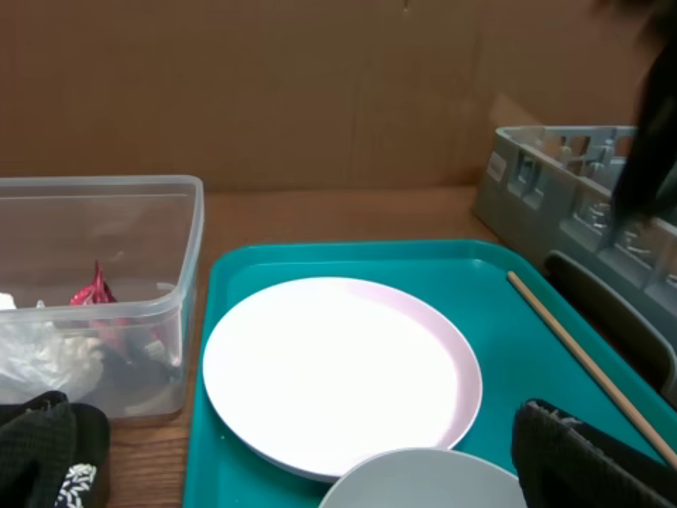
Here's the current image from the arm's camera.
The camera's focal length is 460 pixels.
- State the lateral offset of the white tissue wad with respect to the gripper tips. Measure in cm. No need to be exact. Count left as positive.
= 15
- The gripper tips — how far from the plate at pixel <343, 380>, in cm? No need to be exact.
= 23
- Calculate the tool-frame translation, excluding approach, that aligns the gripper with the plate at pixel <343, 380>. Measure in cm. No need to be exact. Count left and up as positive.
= (-3, -14)
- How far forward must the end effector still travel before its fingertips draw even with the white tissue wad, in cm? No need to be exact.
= 12
